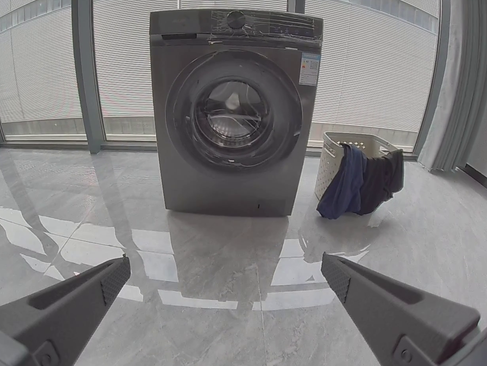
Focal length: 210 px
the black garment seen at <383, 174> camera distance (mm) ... 796
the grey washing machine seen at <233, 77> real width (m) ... 0.58
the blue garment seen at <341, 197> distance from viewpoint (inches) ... 31
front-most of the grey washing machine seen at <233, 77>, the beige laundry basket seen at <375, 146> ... grey washing machine
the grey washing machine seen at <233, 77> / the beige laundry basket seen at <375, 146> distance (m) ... 0.92
